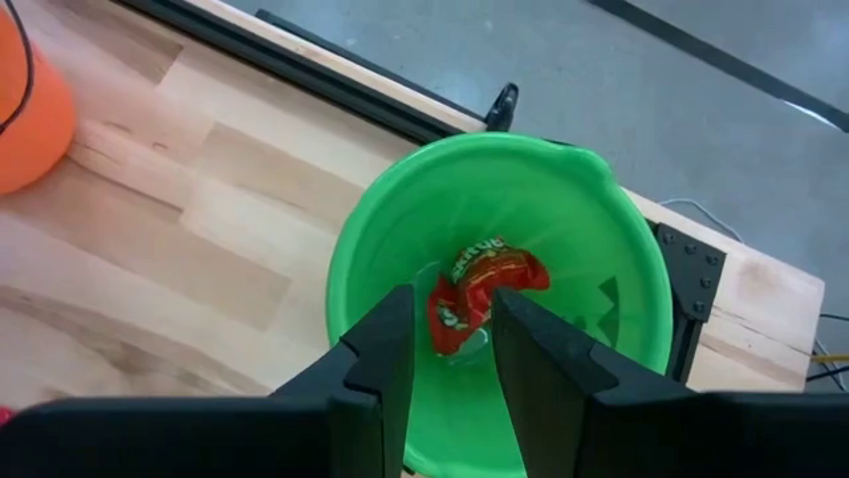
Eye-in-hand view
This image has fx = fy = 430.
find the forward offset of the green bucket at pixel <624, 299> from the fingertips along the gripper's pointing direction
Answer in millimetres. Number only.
112
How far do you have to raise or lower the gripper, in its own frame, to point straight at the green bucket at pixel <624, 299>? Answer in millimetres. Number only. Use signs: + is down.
+59
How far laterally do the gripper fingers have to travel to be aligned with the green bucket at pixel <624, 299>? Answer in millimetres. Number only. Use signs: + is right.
+99
